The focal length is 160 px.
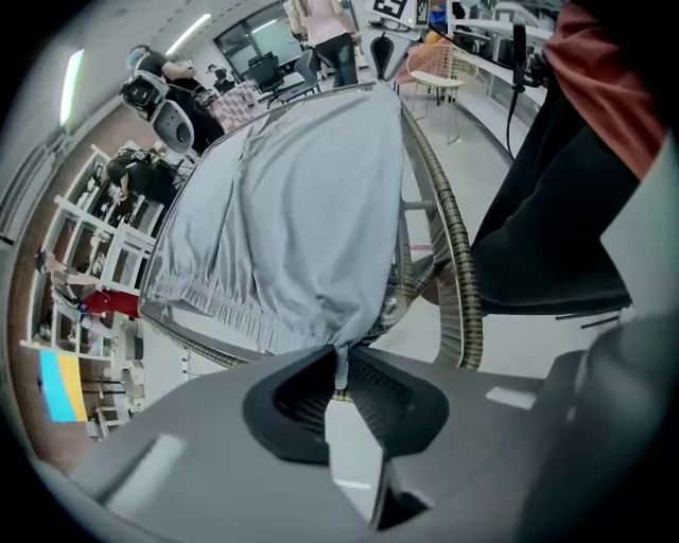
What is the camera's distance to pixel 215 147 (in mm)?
386

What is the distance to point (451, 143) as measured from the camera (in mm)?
982
